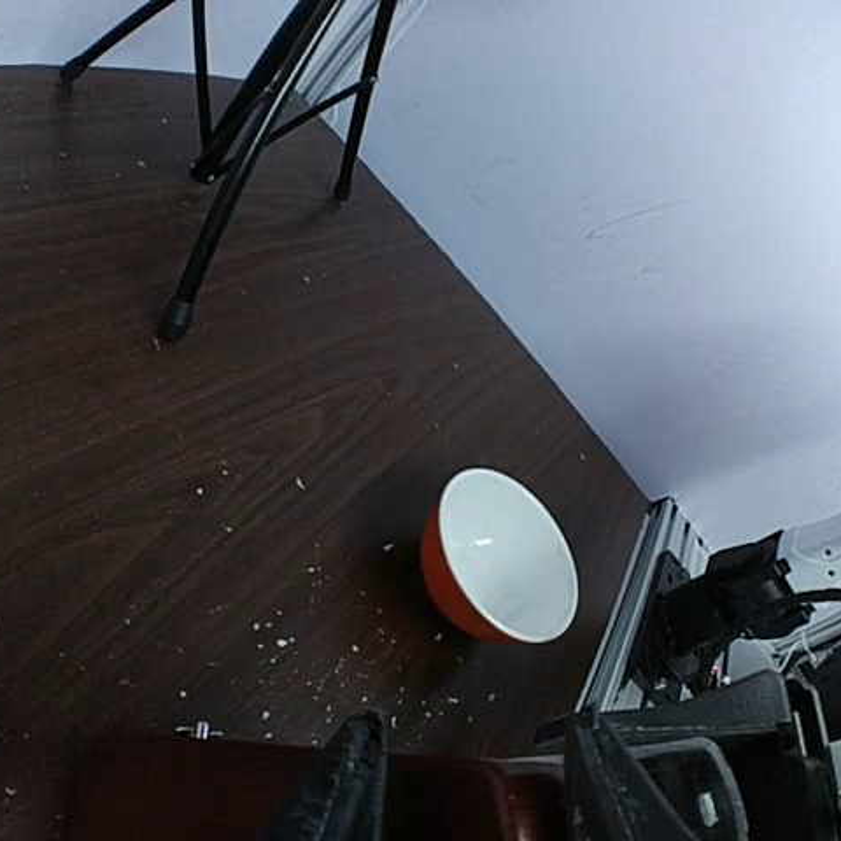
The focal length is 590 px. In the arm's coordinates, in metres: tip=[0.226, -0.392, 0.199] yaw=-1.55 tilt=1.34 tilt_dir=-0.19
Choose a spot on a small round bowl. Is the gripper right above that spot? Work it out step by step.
Small round bowl: at (496, 559)
Going straight down, the gripper lands at: (456, 744)
Error right in the picture ≈ 0.161 m
Error up in the picture ≈ 0.203 m
Picture right, in the arm's axes = (cos(yaw), sin(yaw)) = (cos(-1.55), sin(-1.55)) = (0.021, -1.000)
Picture up, in the arm's axes = (-sin(yaw), cos(yaw)) = (1.000, 0.021)
Move = error right × picture right + error up × picture up = 0.161 × (0.021, -1.000) + 0.203 × (1.000, 0.021) = (0.206, -0.157) m
Goal = tip + move = (0.226, -0.392) + (0.206, -0.157) = (0.432, -0.549) m
Distance to move = √(0.206² + (-0.157)²) = 0.259 m
Lined up (within 0.02 m)? 0.259 ≥ 0.02, so no
